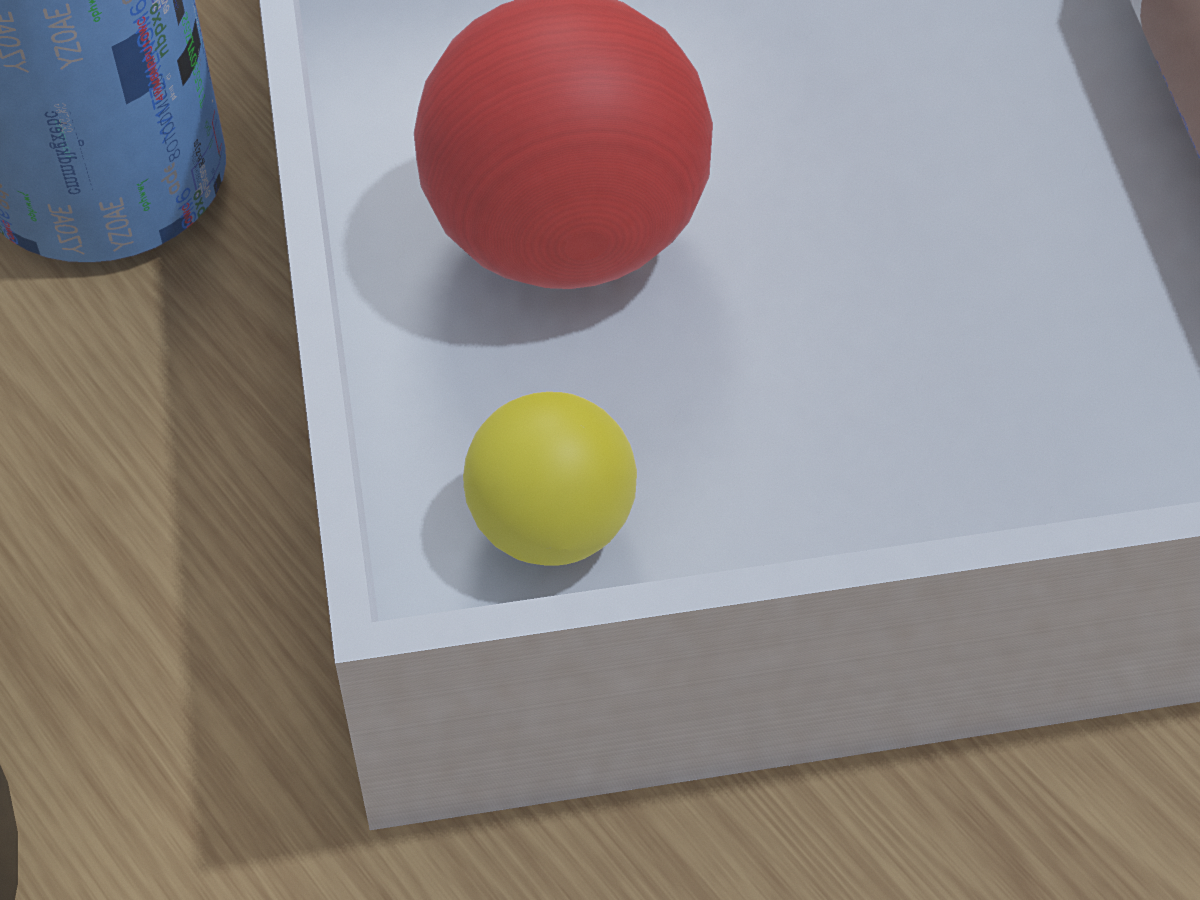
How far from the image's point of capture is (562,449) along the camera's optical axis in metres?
0.470

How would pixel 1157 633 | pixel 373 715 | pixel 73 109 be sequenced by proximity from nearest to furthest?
pixel 373 715 → pixel 1157 633 → pixel 73 109

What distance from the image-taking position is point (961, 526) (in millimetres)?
505

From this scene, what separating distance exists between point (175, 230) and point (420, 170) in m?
0.075

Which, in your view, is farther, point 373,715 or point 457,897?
point 457,897

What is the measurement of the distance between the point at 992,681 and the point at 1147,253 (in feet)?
0.495

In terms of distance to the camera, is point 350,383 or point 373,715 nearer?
point 373,715

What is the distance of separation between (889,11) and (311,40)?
163mm

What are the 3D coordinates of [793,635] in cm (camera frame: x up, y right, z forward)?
(-3.7, 3.8, 42.4)

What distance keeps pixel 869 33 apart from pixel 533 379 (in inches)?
5.96

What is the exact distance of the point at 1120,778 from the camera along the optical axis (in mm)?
471

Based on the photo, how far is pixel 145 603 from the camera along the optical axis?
19.53 inches

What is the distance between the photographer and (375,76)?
23.14 inches

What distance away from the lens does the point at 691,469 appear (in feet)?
1.686

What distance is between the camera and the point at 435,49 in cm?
59.4

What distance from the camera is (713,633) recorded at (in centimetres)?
41.7

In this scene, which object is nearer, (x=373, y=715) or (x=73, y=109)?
(x=373, y=715)

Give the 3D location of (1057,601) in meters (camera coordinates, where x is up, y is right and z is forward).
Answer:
(-0.031, 0.092, 0.431)

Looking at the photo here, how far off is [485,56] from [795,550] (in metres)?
0.136

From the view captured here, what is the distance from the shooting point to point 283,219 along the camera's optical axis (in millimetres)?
562

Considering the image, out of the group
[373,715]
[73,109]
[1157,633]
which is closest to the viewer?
[373,715]

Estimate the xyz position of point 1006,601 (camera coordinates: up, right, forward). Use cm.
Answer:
(-3.0, 8.1, 42.7)

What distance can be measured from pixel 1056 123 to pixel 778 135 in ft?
0.248
